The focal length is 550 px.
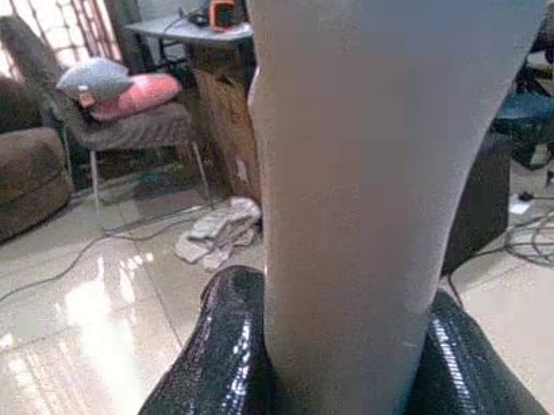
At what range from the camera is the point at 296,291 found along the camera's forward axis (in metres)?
0.061

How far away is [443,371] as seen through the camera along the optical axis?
2.73 inches

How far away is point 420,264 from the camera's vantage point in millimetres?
62

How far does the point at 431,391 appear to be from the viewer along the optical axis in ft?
0.223

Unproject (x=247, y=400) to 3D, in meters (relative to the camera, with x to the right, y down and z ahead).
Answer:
(-0.003, 0.021, 0.058)

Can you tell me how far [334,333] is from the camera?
62 millimetres

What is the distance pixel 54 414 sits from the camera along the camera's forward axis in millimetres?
1201

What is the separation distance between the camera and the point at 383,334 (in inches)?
2.42

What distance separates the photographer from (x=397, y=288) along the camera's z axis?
6.0cm

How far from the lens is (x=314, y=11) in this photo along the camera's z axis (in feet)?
0.206
